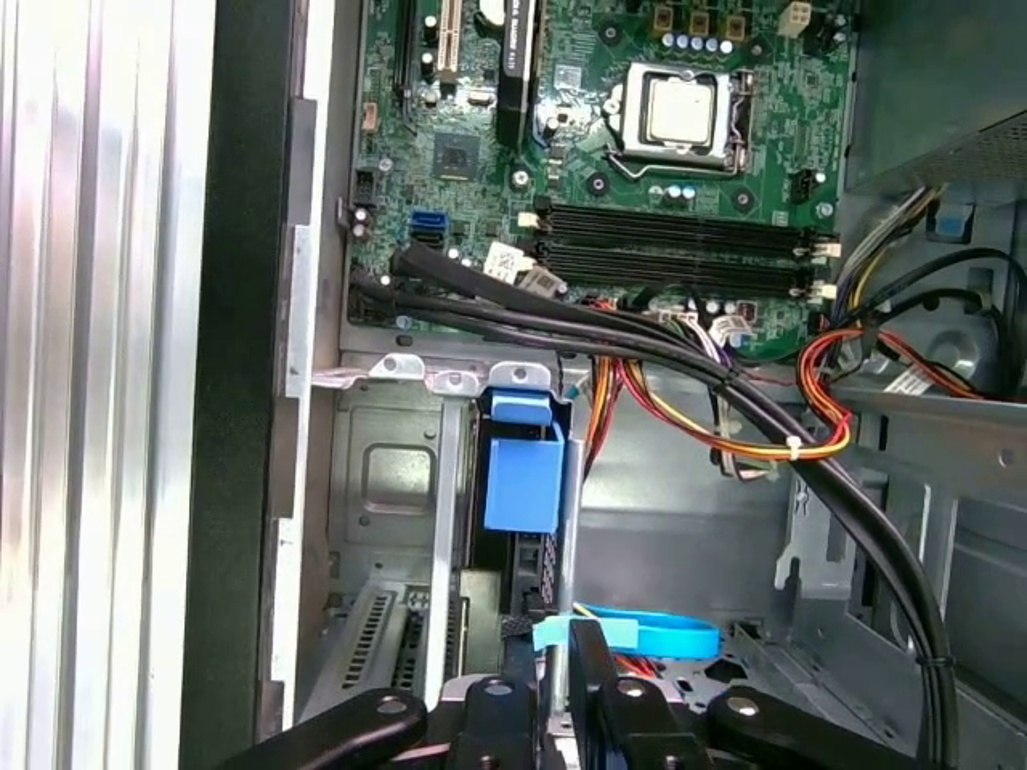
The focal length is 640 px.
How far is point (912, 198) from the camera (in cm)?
31.7
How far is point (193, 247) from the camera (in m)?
0.32
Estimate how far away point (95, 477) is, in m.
0.33
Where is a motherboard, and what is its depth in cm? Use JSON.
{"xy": [636, 153], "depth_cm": 31.5}
